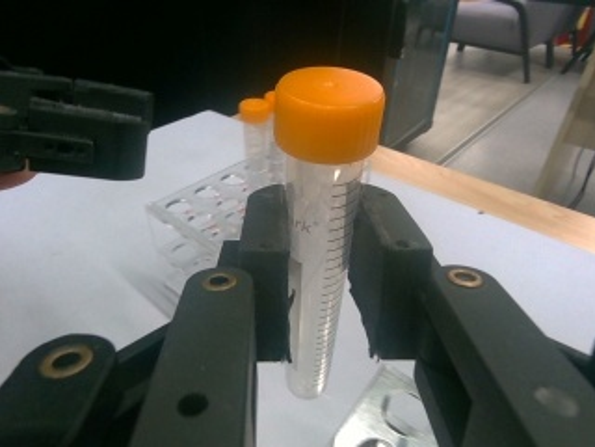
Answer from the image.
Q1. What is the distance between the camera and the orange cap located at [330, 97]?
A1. 0.06 m.

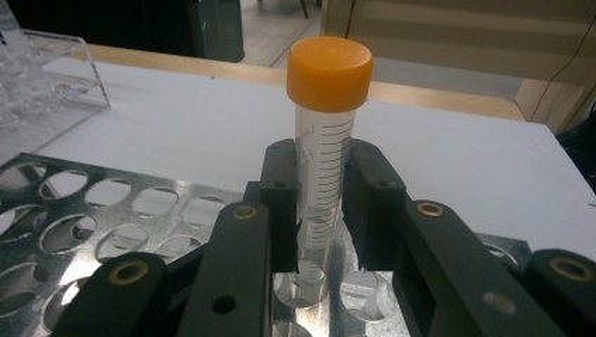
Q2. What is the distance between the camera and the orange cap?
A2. 0.06 m.

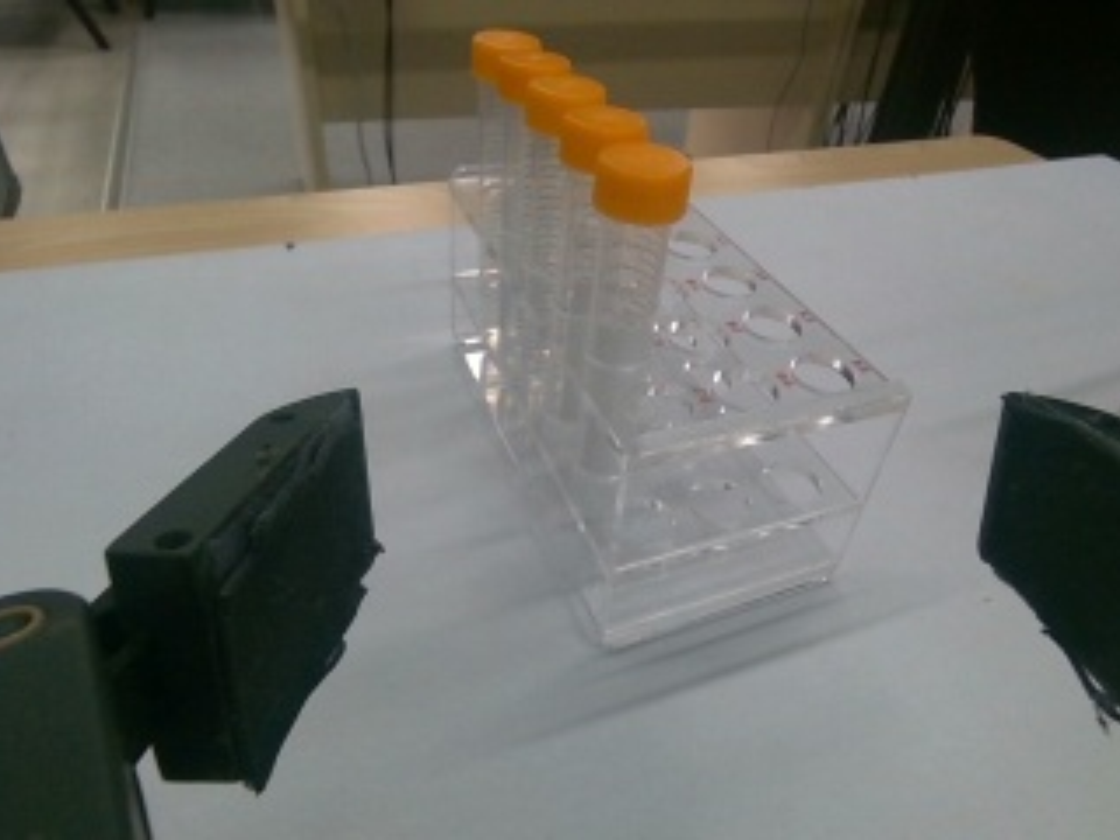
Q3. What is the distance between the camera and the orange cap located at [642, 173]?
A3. 0.16 m.

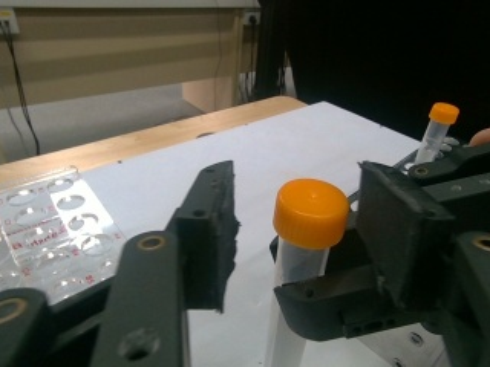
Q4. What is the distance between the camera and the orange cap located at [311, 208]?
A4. 0.09 m.

